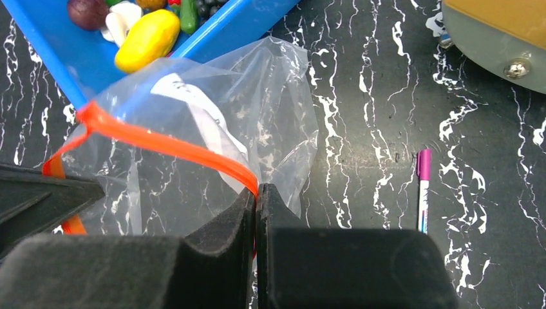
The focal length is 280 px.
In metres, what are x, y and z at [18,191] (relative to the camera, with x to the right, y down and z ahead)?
(-0.172, 0.023, 0.186)

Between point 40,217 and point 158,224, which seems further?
point 158,224

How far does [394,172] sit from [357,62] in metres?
0.166

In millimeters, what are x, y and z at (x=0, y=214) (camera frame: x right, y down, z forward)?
(-177, 37, 179)

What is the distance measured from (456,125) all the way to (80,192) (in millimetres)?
426

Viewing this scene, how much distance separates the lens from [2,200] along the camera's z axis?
0.180 meters

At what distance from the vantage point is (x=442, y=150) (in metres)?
0.366

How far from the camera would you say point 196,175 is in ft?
1.401

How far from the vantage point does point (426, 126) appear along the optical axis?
37.4 centimetres

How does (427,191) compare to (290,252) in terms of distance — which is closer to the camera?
(290,252)

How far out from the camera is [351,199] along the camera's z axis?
380 mm

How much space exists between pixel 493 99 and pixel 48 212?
0.494 meters

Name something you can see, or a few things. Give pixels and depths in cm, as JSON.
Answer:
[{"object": "pink-capped pen", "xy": [423, 189], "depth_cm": 35.7}]

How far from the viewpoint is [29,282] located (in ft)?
0.099

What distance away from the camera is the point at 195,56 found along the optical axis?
331mm

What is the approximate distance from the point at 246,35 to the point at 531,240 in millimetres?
448

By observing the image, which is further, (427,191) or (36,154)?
(36,154)

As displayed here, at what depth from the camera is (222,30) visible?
33.4 centimetres
